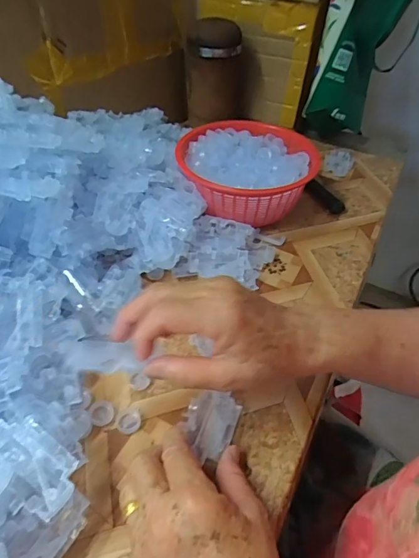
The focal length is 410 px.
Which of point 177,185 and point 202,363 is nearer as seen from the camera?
point 202,363

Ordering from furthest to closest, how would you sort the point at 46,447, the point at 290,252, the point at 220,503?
the point at 290,252, the point at 46,447, the point at 220,503

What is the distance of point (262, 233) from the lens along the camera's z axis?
0.547 meters

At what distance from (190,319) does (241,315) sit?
0.111 feet

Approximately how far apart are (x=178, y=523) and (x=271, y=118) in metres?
0.723

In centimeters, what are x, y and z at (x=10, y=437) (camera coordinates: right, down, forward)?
(-13.4, 10.7, 27.5)

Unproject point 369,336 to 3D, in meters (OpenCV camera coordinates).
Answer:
(0.123, 0.044, 0.312)

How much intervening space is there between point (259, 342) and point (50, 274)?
23.6cm

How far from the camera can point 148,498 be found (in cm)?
26.1

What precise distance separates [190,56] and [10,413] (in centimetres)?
67.0

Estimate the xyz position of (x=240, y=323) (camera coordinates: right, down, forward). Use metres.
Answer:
(0.020, 0.029, 0.266)

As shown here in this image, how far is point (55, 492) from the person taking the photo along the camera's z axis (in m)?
0.260

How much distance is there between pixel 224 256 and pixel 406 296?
118.4 cm

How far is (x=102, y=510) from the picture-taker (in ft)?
1.002

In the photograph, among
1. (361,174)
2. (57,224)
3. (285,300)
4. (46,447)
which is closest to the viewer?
(46,447)

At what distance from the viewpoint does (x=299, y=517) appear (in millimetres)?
489

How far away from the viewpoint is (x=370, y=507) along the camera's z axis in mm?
337

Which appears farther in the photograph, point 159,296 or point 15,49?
point 15,49

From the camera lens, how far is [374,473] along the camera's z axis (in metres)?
0.491

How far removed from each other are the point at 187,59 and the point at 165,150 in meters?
0.314

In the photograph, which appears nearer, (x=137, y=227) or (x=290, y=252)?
(x=137, y=227)

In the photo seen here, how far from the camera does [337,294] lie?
0.474 meters

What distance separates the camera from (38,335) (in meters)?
0.346
